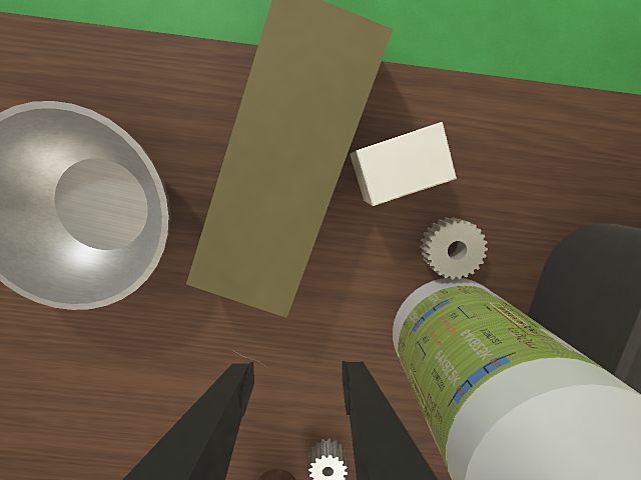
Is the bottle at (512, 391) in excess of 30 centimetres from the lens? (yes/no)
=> no
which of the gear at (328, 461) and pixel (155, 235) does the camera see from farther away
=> the gear at (328, 461)
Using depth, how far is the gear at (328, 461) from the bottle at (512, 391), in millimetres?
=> 144 millimetres
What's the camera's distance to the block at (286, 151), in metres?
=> 0.153 metres
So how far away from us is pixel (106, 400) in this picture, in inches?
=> 8.3 inches
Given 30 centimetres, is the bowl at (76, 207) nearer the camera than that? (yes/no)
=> yes
